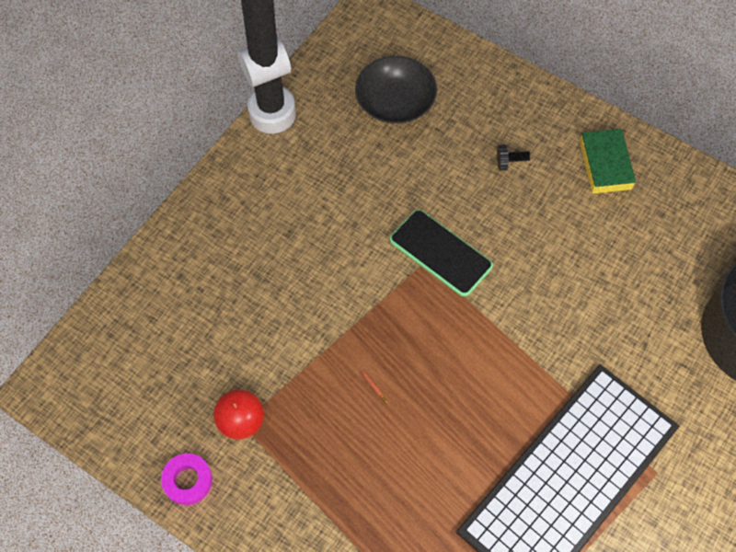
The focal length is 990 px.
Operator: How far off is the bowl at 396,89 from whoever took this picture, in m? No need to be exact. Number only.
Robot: 1.5
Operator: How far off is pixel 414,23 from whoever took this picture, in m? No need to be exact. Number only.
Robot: 1.6
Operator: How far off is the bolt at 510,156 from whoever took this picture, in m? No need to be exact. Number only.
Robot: 1.5
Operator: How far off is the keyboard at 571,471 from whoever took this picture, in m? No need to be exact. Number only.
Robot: 1.3
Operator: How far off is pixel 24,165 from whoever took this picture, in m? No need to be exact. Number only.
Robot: 2.2
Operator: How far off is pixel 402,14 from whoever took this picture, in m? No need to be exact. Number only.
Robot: 1.6
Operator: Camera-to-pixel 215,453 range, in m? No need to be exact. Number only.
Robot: 1.3
